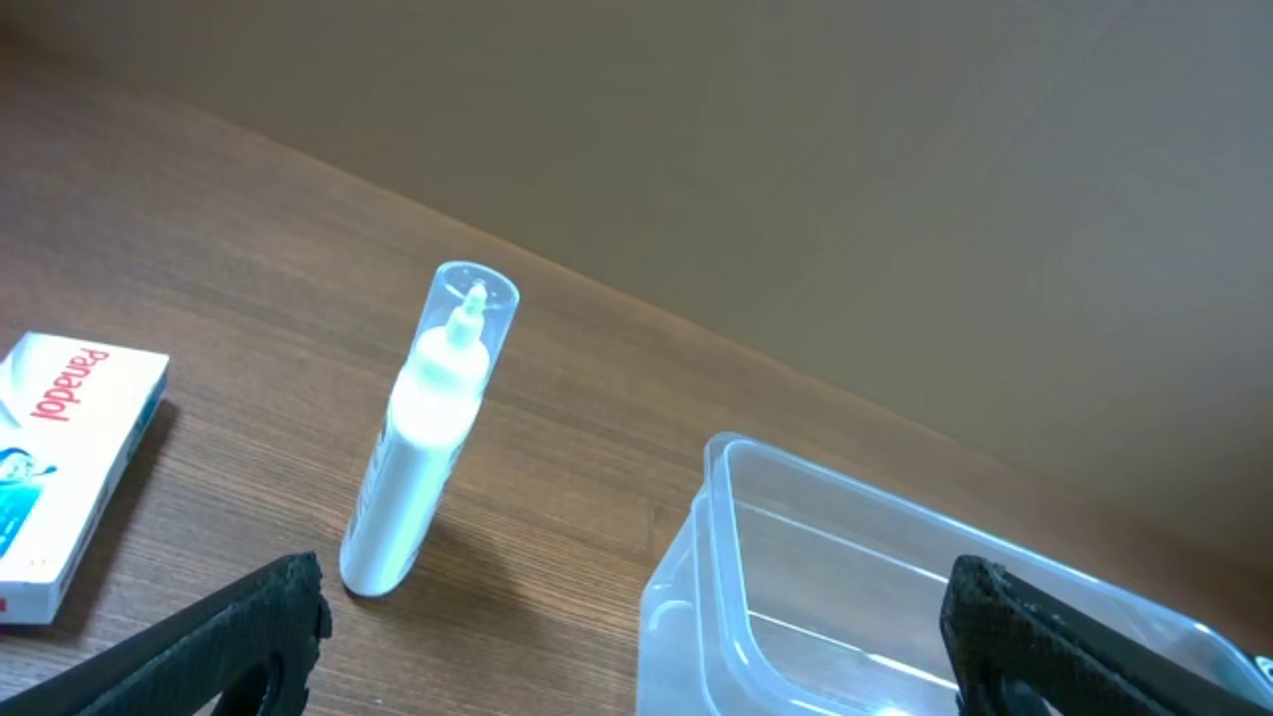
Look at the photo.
Does the width of the bottle exceed 40 millimeters?
nope
From the bottle near (470, 305), how far is the white box near (82, 386)? (in mm) Leave out the unit.
164
how far away is the container near (798, 585) from the camera in this shot
(in mm) Leave out the unit.
313
